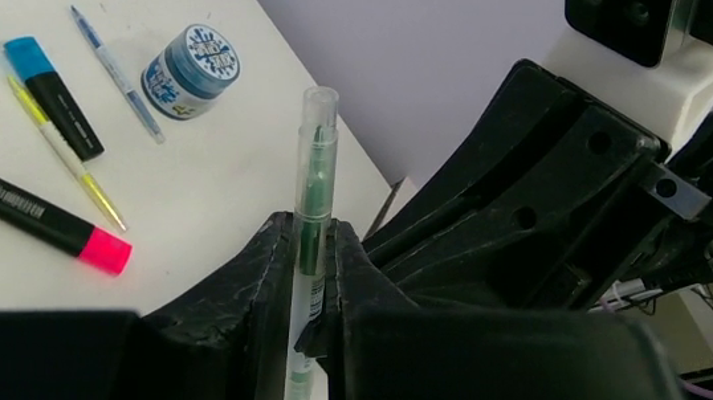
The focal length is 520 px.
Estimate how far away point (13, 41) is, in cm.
39.3
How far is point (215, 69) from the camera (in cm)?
47.1
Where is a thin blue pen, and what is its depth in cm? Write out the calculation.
Position in the image: (100, 48)
Endpoints: (71, 5), (162, 142)
Apparent size = √((162 - 71)² + (142 - 5)²) = 164 px
Real size ≈ 14.7 cm
Depth = focal length × real size / apparent size = 520 × 14.7 / 164 = 46.6 cm
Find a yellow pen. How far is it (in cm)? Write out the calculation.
Position in the image: (47, 127)
Endpoints: (8, 76), (124, 231)
Apparent size = √((124 - 8)² + (231 - 76)²) = 194 px
Real size ≈ 14.4 cm
Depth = focal length × real size / apparent size = 520 × 14.4 / 194 = 38.6 cm
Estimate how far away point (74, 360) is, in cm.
3.2
